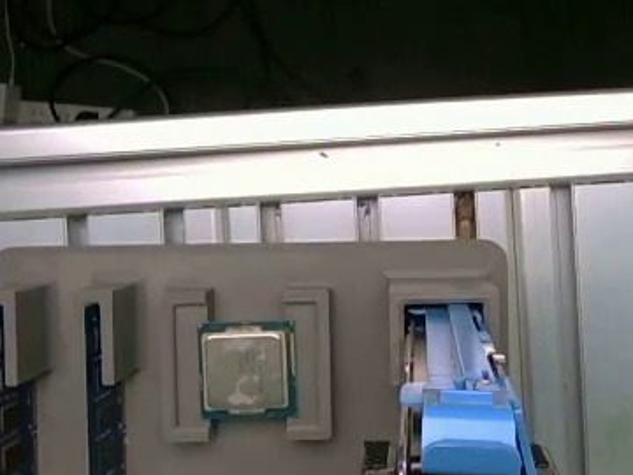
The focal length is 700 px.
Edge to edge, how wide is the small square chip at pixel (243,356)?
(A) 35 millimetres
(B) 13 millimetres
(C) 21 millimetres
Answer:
(A)
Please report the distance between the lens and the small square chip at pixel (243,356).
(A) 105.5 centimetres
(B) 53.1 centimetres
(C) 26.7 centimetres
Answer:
(C)
